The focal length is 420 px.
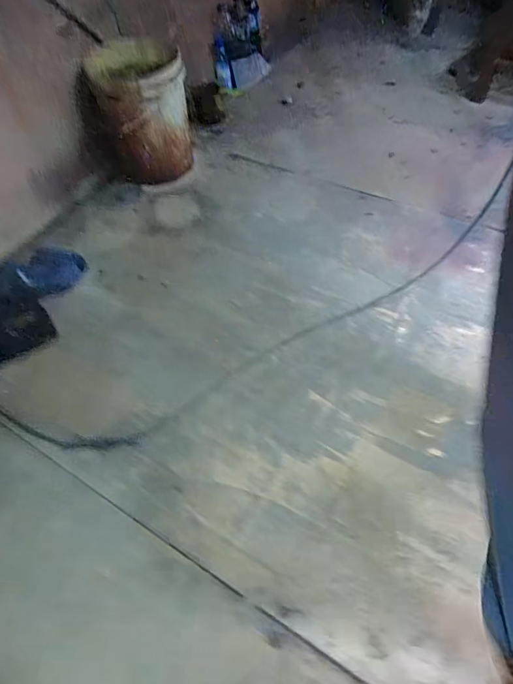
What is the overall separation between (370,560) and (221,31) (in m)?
1.85

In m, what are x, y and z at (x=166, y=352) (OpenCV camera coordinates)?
(-0.234, 0.026, 1.102)

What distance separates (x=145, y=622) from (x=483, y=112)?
2.02 m

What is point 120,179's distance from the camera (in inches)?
57.75

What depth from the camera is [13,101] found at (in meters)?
1.17

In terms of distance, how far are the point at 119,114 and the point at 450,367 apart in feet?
3.82

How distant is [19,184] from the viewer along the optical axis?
127.7 centimetres

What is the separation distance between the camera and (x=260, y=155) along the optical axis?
5.447 feet

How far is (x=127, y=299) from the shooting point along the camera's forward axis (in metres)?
1.18

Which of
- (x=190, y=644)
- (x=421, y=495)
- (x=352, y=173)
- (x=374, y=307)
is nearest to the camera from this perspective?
(x=190, y=644)

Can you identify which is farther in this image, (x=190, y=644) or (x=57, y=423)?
(x=57, y=423)

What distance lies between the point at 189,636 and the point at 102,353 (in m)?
0.66

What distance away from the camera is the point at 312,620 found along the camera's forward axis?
735 mm

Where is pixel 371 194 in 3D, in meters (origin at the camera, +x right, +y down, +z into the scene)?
(0.404, -0.518, 1.480)

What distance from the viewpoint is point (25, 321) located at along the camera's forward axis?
1149 millimetres

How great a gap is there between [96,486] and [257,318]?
1.878 feet

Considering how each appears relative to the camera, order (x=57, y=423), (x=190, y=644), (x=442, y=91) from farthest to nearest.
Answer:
(x=442, y=91)
(x=57, y=423)
(x=190, y=644)

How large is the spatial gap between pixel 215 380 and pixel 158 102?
2.756 ft

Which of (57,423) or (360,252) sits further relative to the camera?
(360,252)

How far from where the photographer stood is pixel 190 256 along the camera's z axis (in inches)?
50.01

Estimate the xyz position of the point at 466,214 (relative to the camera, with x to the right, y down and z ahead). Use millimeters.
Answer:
(690, -420, 1388)

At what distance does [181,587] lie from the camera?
0.76 meters

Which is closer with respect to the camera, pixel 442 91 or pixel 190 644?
pixel 190 644
